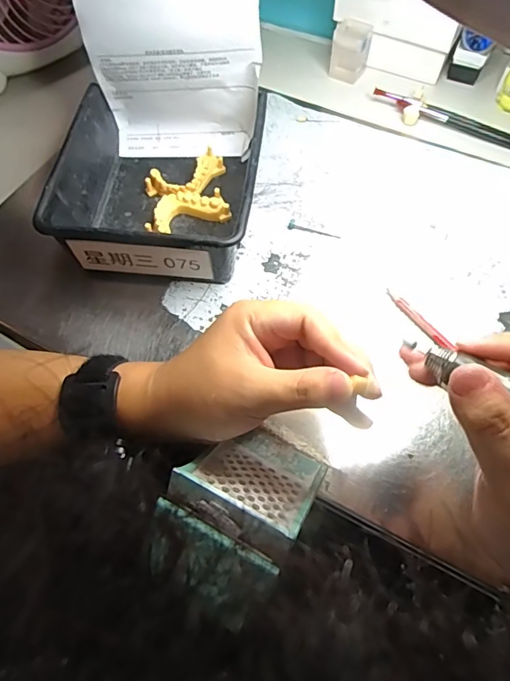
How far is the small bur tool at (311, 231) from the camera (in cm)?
42.8
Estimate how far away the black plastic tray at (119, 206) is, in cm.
41.4
